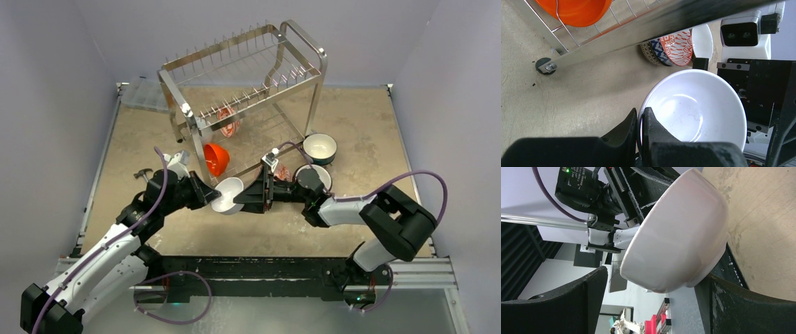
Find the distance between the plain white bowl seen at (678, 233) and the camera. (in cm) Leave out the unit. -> 9
